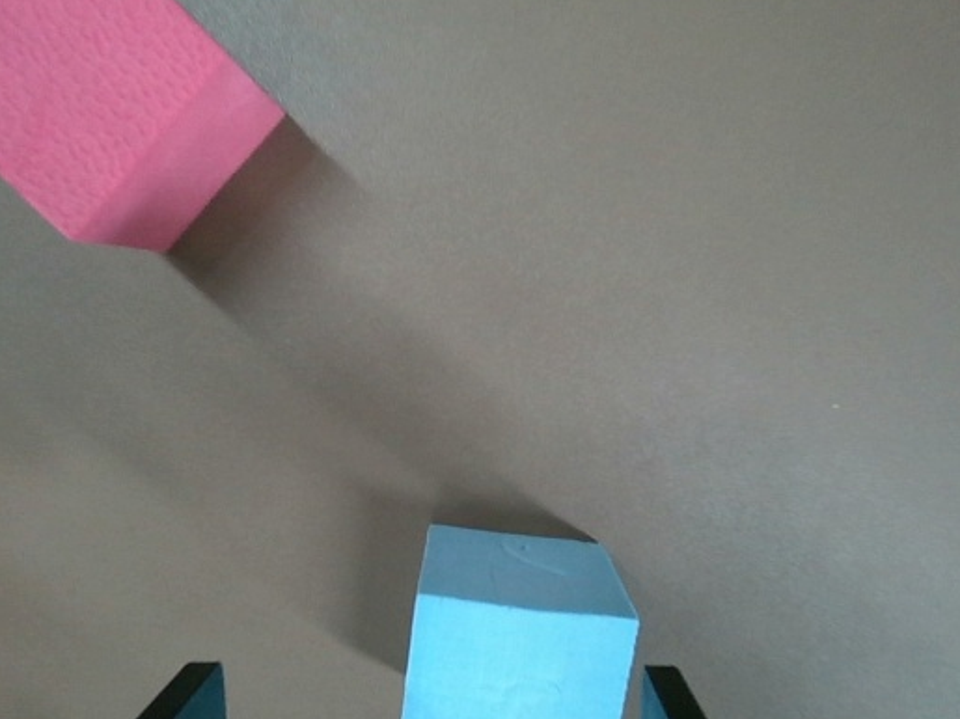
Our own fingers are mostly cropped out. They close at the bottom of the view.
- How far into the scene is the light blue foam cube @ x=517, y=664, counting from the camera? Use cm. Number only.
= 19.5
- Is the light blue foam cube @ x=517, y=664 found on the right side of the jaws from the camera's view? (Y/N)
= Y
